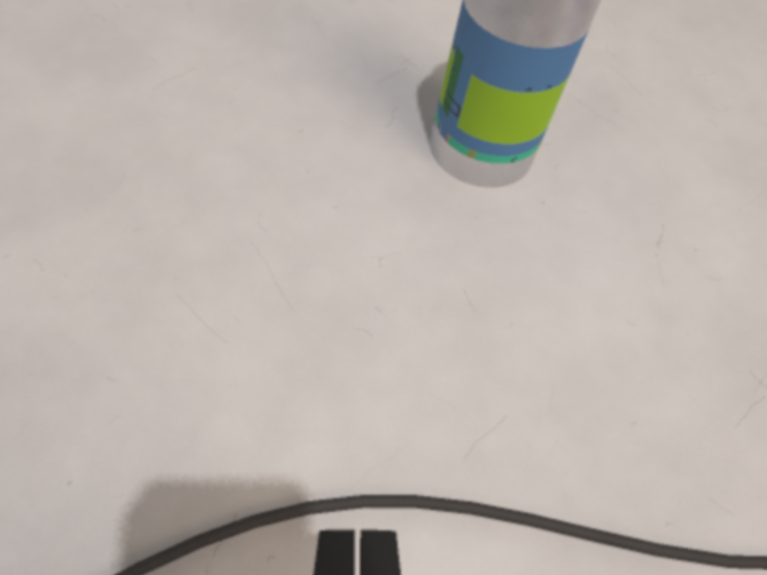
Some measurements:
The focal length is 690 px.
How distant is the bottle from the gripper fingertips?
18.9 centimetres
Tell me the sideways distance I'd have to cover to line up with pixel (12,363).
left 12.2 centimetres
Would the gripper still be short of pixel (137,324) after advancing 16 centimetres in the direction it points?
no
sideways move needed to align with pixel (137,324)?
left 8.2 centimetres
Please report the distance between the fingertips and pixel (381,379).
12.1 centimetres
